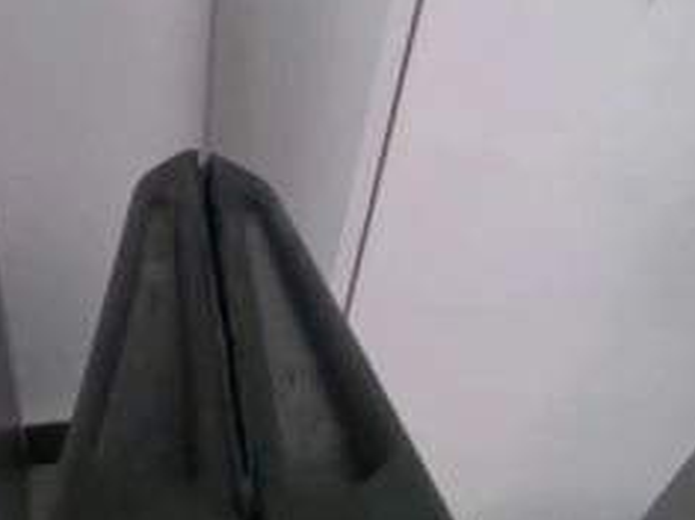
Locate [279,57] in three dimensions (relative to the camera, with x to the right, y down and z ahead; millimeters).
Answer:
(-34, -96, 467)

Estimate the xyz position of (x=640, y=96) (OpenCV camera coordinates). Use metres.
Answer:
(0.101, -0.059, 0.381)

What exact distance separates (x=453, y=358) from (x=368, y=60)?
0.191m

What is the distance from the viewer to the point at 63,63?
63.1 cm

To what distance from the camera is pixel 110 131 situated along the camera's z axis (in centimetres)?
68.6

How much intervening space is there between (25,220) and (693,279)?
46.9 centimetres

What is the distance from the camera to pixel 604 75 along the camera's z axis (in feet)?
1.202

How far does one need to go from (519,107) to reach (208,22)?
0.330 metres

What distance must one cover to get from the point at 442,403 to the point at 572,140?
0.180 metres

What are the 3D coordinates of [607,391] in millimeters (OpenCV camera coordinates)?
(131, 69, 561)

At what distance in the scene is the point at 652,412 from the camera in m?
0.596

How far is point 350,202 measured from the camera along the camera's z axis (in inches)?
14.98

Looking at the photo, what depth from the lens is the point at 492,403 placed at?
0.535 metres

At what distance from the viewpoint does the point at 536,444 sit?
58.9cm

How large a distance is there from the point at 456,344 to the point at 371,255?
0.308ft

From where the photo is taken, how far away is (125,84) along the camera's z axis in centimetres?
66.0

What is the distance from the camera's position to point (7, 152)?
2.214 feet
